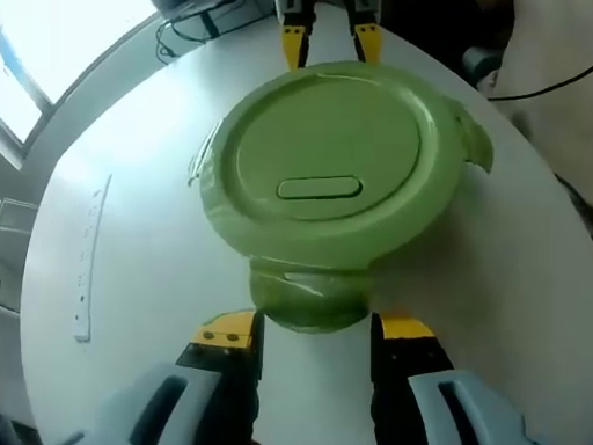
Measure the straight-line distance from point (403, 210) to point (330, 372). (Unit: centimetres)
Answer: 11.8
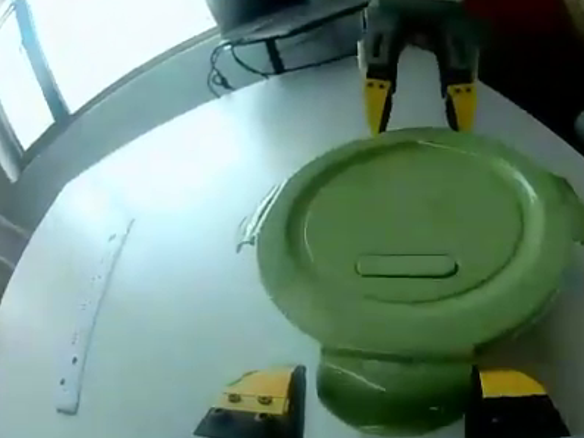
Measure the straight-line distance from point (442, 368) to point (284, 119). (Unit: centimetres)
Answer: 45.0
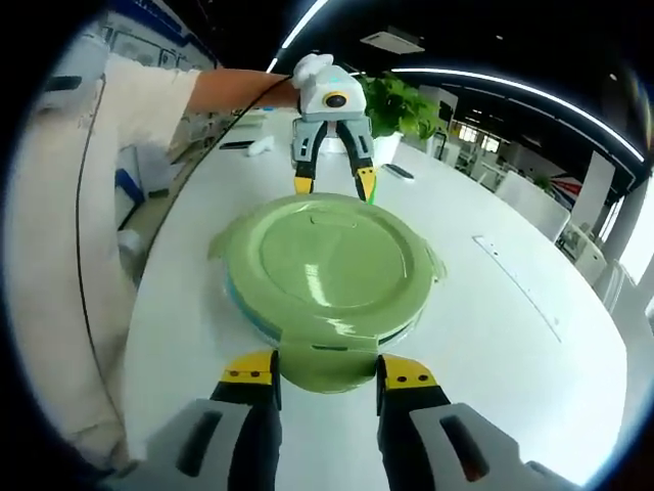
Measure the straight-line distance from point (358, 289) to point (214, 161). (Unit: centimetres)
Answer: 61.1
